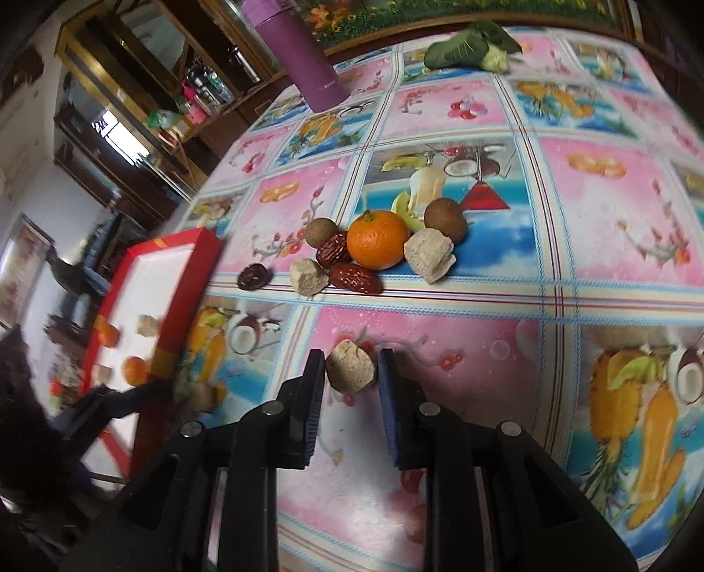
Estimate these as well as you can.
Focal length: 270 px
Checking: how far is the spot at pixel (466, 348) from my camera right now in mm? Number only.
116

Give me the depth of the spot at pixel (322, 193). Use mm. Number only.
225

Calculate the distance from the spot at pixel (466, 348) to the spot at pixel (469, 441). Use mm. Number only.
60

Determine the additional camera distance of the spot at pixel (494, 79) over the spot at pixel (469, 441). Use mm. Number only.
153

